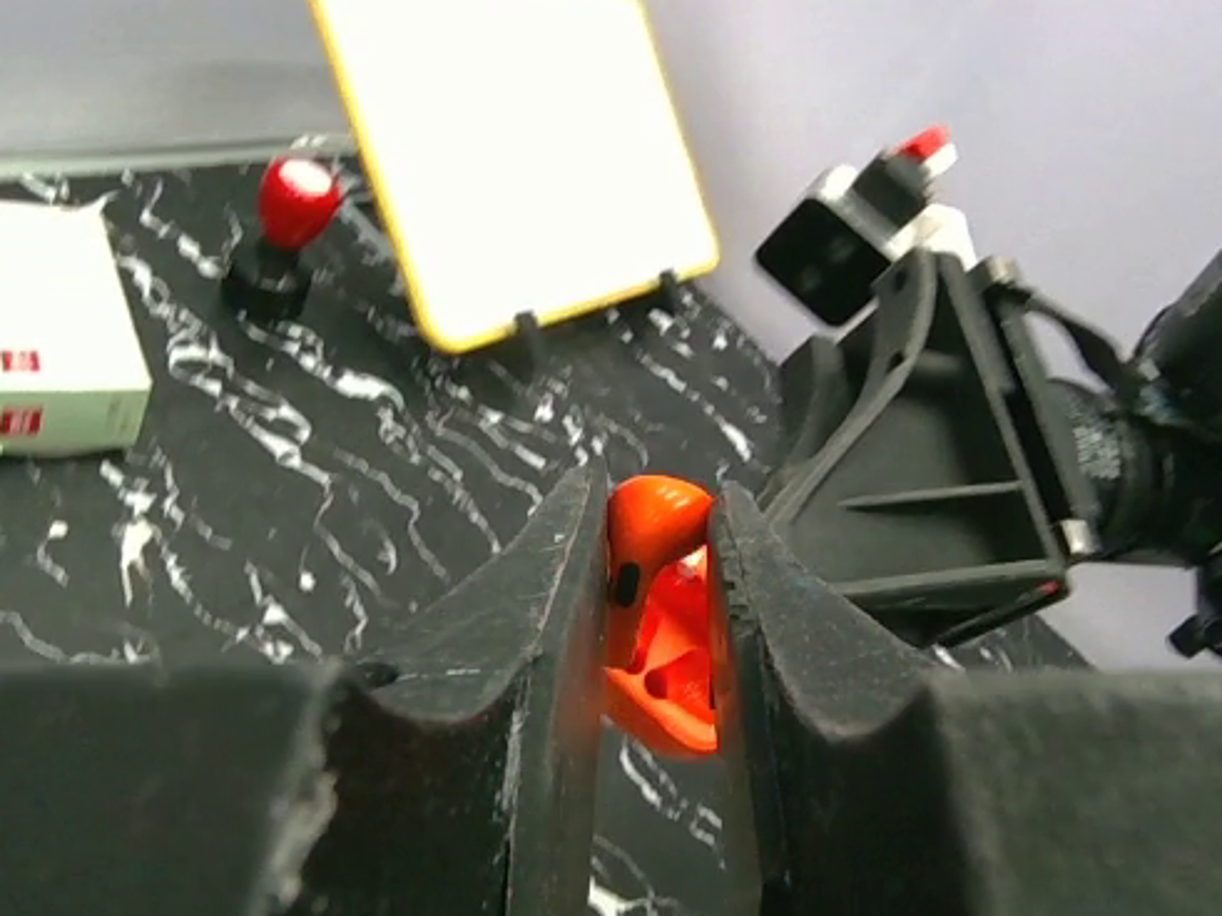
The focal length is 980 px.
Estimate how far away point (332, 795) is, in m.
0.032
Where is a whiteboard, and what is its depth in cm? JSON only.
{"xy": [506, 95], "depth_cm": 57.1}
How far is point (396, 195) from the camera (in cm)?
48.8
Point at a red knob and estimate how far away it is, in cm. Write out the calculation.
Position in the image: (302, 195)
Opposite edges: (299, 158), (299, 247)
Size in pixels = 247 - 158 = 89 px
Actual size ≈ 4.2 cm
Depth = focal length · actual size / size in pixels = 980 · 4.2 / 89 = 46.2 cm
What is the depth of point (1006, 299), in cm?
27.8
